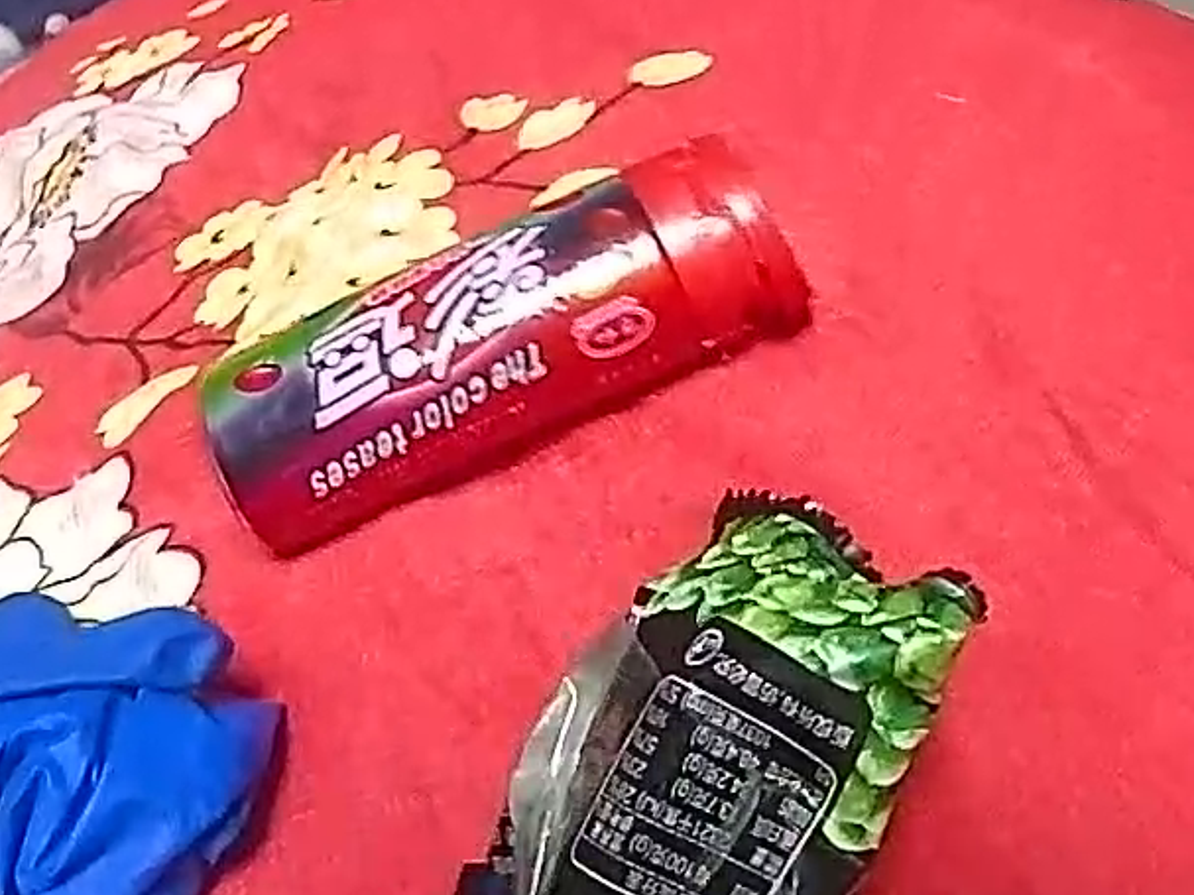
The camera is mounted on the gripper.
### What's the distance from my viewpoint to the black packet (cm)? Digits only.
10.8

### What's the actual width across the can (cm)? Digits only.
3.3

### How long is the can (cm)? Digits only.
9.1

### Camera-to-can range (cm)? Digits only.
17.2

